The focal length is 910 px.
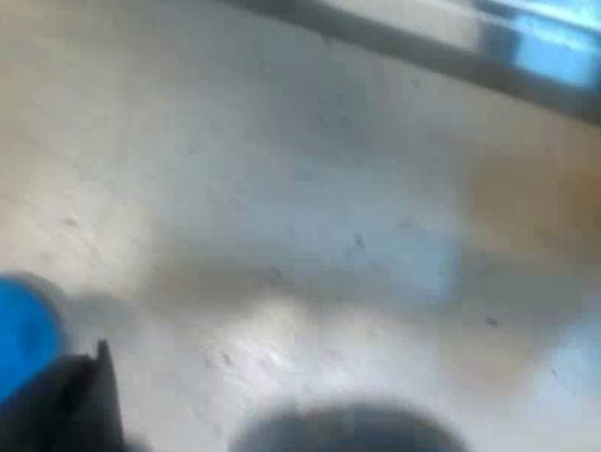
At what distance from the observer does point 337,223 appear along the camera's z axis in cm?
31.8

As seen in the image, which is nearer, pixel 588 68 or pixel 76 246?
pixel 588 68

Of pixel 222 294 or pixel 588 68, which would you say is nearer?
pixel 588 68

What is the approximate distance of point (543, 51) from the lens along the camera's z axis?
239mm

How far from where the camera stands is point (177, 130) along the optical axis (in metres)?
0.334

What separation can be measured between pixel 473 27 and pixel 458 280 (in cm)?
9.5

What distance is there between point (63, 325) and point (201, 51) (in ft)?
0.382

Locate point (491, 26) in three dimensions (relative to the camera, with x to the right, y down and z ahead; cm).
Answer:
(5.1, -5.4, 24.2)

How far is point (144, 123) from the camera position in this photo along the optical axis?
338 millimetres

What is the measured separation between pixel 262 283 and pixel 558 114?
11.8 centimetres

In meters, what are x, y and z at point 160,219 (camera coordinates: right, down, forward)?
(-0.051, -0.002, 0.339)

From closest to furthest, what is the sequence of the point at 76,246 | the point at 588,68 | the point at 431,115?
the point at 588,68, the point at 431,115, the point at 76,246

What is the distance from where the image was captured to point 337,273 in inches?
12.55

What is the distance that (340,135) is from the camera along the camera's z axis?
1.034ft

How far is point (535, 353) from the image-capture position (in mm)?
299

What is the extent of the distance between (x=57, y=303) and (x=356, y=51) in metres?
0.149

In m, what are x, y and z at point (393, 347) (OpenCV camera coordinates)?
(0.032, 0.042, 0.314)

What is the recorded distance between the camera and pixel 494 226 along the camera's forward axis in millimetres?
301

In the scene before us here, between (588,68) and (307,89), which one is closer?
(588,68)

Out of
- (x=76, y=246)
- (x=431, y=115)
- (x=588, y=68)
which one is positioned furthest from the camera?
(x=76, y=246)

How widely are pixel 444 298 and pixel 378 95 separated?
0.073 meters

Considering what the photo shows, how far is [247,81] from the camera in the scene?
1.064ft
